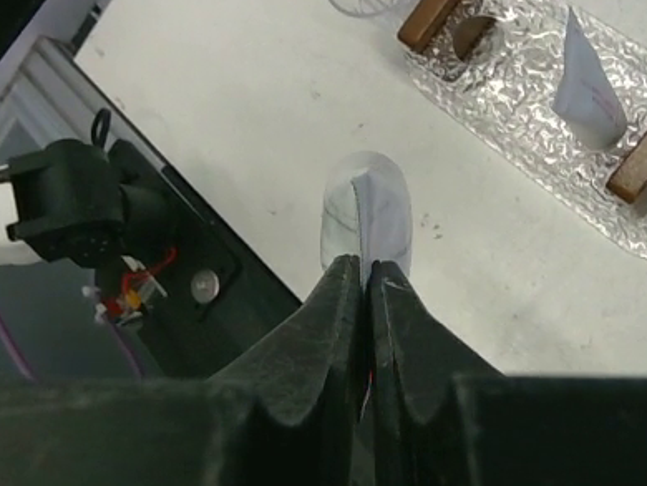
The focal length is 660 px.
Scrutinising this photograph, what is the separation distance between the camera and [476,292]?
471 millimetres

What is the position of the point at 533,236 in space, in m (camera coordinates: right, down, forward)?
(0.149, -0.005, 0.453)

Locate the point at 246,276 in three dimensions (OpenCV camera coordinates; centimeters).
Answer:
(-6.5, 2.8, 57.2)

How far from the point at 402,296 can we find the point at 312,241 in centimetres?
43.0

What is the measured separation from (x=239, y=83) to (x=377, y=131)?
0.500 feet

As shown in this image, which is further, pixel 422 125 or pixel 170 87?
pixel 170 87

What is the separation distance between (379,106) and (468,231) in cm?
12.8

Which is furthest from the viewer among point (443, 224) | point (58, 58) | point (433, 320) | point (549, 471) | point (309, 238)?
point (58, 58)

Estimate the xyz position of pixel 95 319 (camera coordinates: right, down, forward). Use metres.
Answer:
(-0.219, 0.072, 0.656)

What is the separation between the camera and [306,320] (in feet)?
0.34

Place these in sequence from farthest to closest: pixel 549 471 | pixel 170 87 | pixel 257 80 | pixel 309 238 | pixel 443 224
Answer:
1. pixel 170 87
2. pixel 257 80
3. pixel 309 238
4. pixel 443 224
5. pixel 549 471

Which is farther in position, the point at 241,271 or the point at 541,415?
the point at 241,271

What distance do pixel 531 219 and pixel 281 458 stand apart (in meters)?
0.43

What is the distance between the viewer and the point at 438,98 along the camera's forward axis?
0.49 m

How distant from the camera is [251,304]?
567mm

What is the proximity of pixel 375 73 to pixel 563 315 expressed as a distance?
9.48 inches

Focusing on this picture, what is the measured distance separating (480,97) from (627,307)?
7.21 inches

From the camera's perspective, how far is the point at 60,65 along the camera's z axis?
0.72 meters

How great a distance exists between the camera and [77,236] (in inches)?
19.74

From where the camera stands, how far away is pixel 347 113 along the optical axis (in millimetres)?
537

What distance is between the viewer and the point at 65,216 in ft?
1.60

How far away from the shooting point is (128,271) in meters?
0.62

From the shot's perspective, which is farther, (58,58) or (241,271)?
(58,58)
